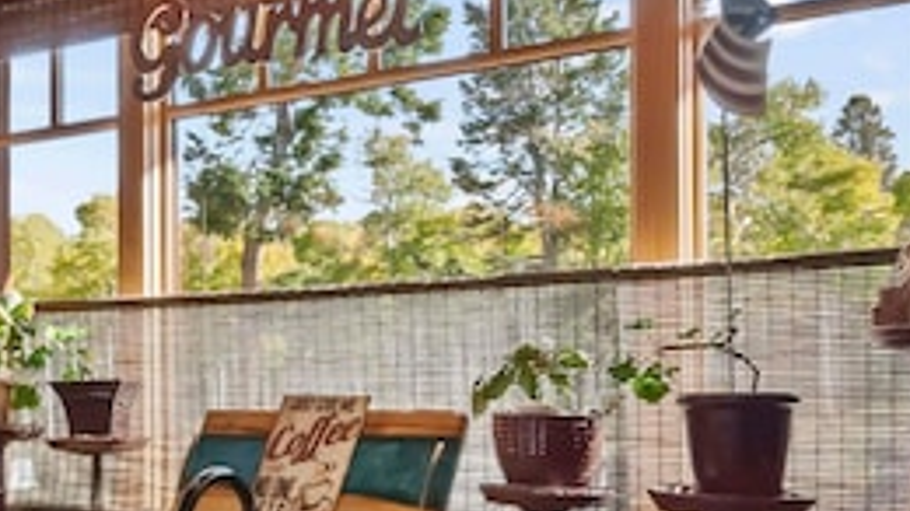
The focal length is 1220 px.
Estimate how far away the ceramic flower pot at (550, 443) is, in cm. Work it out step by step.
Edge pixels: (490, 436), (597, 436)
Real size ~ 15.6 cm
Apparent size = 597 - 490 = 107 px
Depth = focal length * real size / apparent size = 1220 * 15.6 / 107 = 177.9 cm
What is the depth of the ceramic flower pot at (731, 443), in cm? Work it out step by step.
Edge pixels: (678, 400), (798, 400)
Real size ~ 15.6 cm
Apparent size = 798 - 678 = 120 px
Depth = focal length * real size / apparent size = 1220 * 15.6 / 120 = 158.6 cm
